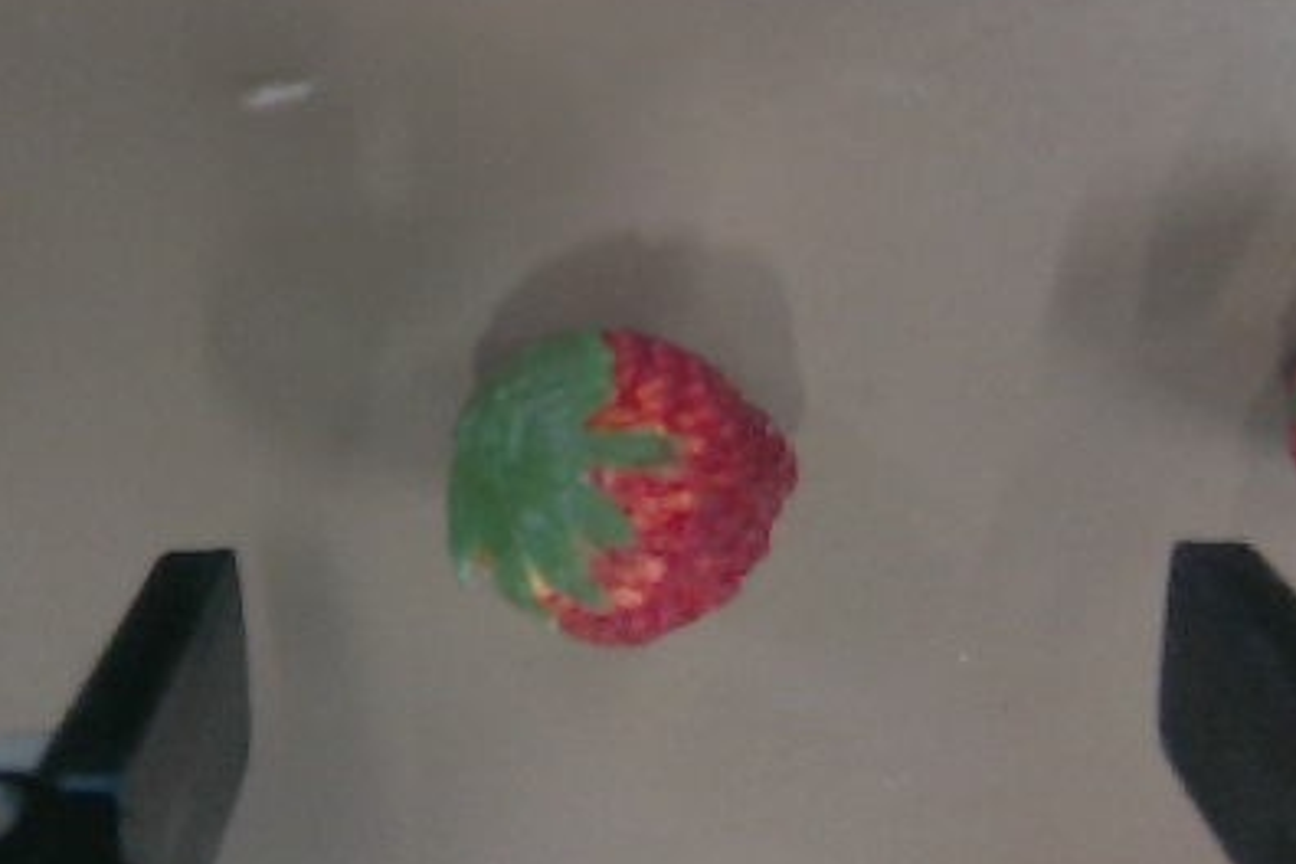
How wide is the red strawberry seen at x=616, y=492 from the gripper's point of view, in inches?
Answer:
approx. 1.2 in
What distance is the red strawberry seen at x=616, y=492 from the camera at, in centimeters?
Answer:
approx. 13.9 cm
